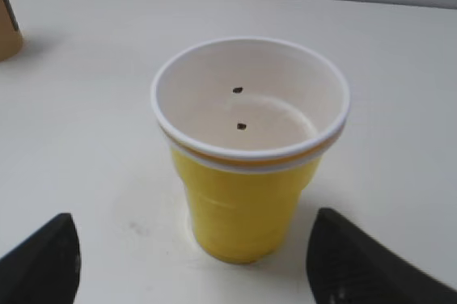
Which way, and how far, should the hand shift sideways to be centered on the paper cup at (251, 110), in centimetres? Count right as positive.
2.7

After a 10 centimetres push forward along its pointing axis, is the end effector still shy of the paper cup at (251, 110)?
No

